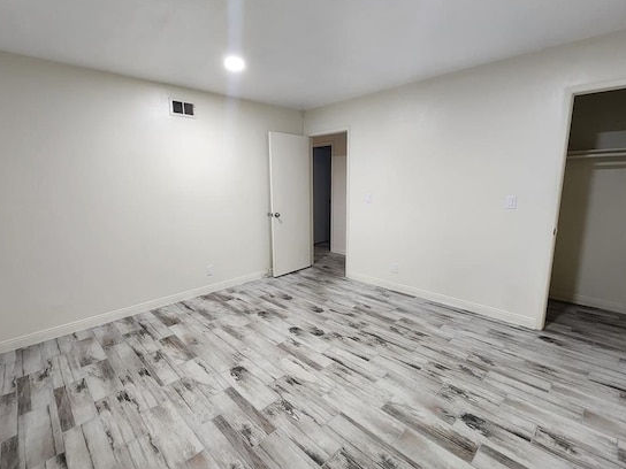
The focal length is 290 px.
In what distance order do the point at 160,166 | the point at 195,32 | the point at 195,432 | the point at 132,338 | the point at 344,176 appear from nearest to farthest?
the point at 195,432 < the point at 195,32 < the point at 132,338 < the point at 160,166 < the point at 344,176

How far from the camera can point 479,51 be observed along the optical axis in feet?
8.08

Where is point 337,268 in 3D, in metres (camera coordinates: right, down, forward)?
(0.39, 0.54, 4.74)

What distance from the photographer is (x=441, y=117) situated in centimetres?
307

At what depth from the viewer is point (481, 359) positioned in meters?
2.31

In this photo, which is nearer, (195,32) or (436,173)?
(195,32)

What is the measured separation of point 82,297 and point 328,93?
3.39 m

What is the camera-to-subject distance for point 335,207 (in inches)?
223

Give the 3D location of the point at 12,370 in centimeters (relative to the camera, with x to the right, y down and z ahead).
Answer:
(-225, 101, 215)

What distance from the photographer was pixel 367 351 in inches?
95.7

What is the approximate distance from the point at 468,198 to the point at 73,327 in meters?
4.00

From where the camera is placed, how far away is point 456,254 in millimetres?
3162

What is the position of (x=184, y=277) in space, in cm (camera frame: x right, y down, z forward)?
(-152, 50, 343)

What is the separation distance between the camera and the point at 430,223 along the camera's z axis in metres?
3.31

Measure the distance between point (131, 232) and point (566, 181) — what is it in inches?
182

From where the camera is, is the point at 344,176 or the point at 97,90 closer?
the point at 97,90

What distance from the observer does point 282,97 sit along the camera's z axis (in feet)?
11.9

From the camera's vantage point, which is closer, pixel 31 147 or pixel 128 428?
pixel 128 428

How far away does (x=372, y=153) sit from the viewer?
369cm

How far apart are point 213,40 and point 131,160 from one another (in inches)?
57.6

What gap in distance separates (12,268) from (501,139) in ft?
14.3

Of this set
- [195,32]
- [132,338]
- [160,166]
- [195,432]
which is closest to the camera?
[195,432]

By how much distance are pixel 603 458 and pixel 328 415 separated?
54.3 inches
